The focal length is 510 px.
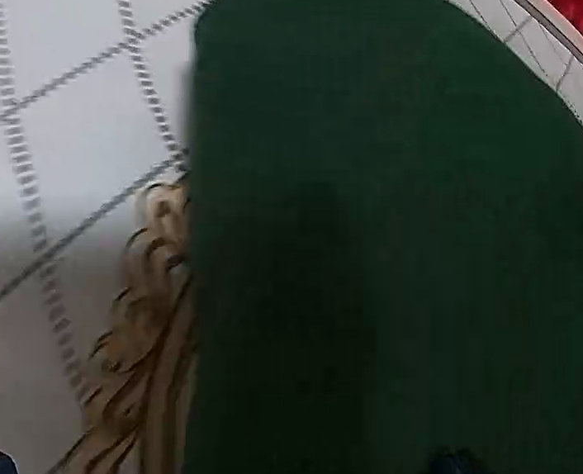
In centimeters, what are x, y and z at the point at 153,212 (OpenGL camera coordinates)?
(-4.7, 0.9, -16.8)

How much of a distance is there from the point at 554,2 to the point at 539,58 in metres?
0.131

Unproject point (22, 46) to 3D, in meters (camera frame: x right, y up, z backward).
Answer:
(-0.097, 0.075, -0.162)

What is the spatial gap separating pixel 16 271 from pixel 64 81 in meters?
0.073

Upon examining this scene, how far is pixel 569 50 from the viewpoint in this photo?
1.330 ft

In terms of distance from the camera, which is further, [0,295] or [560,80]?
[560,80]

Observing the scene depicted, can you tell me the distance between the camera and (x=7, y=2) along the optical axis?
0.163 metres

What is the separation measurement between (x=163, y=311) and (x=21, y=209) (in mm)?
58

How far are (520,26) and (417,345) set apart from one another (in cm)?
35.2

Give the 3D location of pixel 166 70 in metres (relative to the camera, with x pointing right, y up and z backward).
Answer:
(-0.047, 0.066, -0.186)

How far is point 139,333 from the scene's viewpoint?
15.5 cm

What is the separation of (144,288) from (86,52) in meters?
0.094

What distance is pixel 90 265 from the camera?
0.153m

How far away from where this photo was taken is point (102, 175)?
0.163 metres

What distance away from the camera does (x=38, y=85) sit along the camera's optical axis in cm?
16.1

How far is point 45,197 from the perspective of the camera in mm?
152

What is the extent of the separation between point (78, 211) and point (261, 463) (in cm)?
10.2

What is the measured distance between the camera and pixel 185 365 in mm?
150

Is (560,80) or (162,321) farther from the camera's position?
(560,80)

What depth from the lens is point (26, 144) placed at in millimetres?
153
